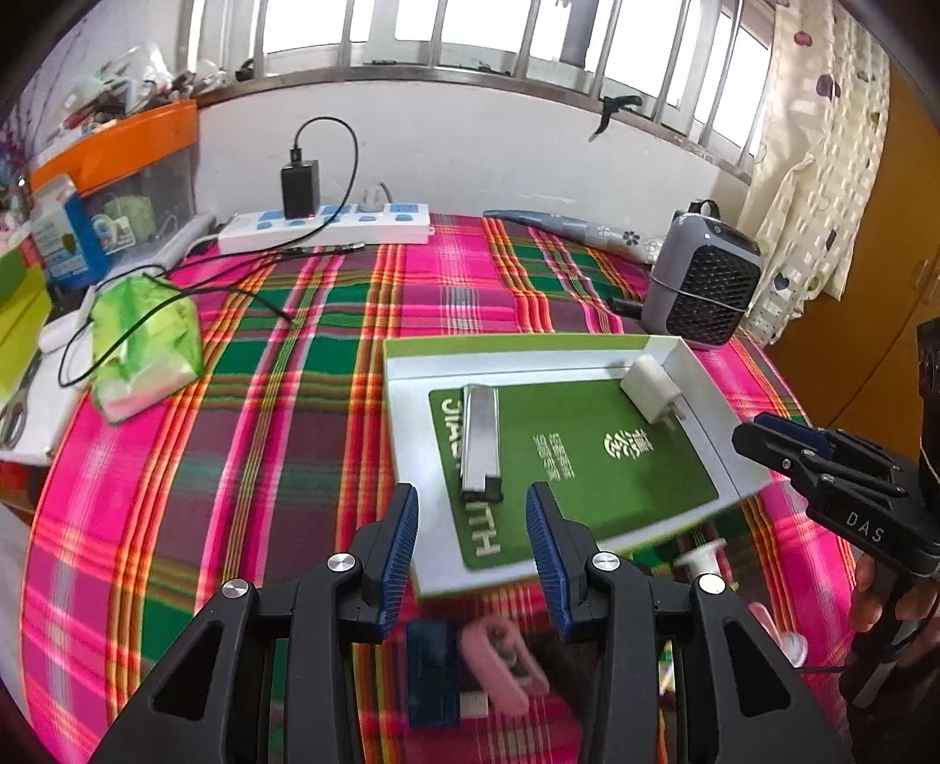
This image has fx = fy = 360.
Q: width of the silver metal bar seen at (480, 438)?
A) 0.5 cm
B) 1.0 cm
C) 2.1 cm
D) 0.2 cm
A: C) 2.1 cm
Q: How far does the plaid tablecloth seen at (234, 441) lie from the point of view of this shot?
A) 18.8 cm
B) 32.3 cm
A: A) 18.8 cm
